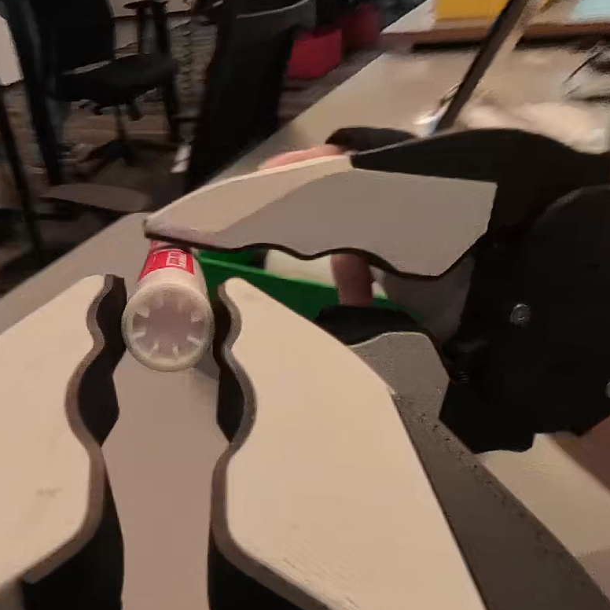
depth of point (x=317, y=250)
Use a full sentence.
The camera sees point (x=317, y=250) at a depth of 0.172 metres.
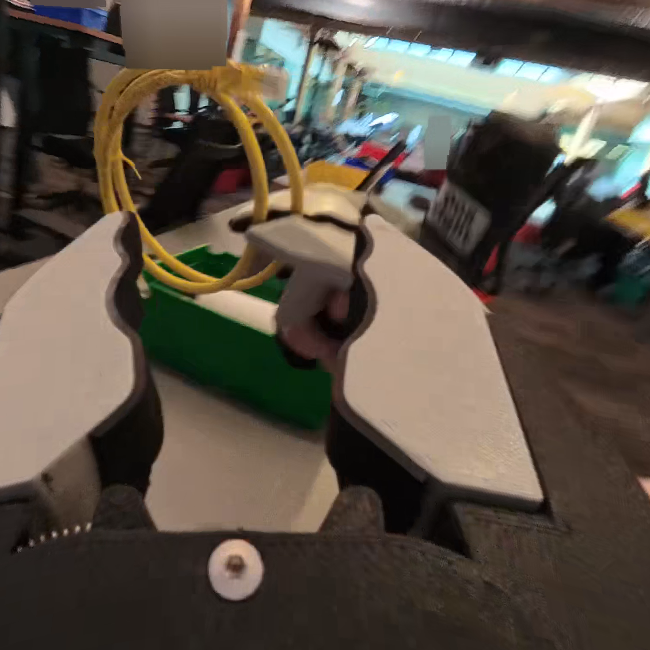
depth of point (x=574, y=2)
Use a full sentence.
The camera sees point (x=574, y=2) at a depth of 4.945 metres.
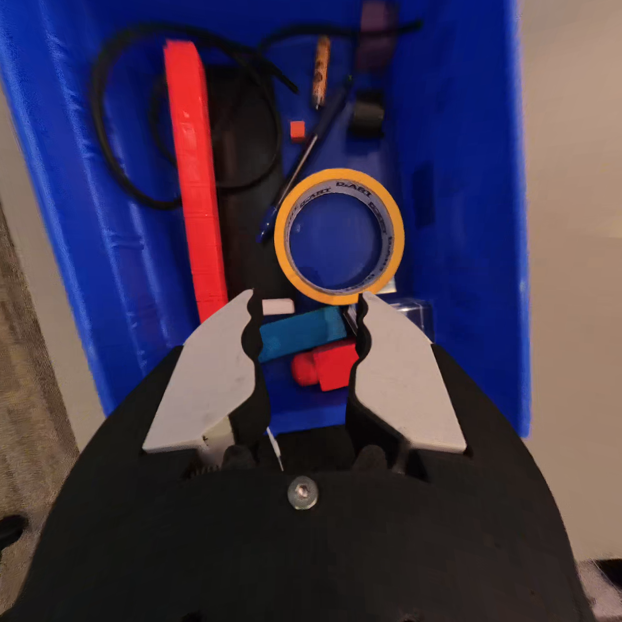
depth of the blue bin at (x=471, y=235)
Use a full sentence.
The camera sees the blue bin at (x=471, y=235) at a depth of 0.144 metres.
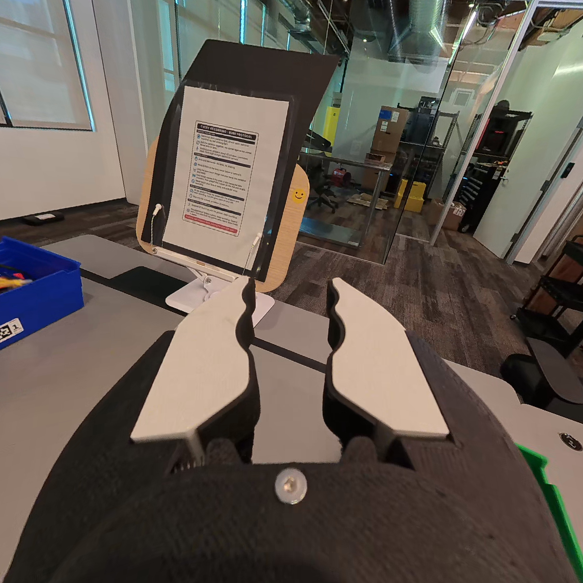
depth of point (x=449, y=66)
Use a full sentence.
The camera sees point (x=449, y=66) at a depth of 4.385 metres.
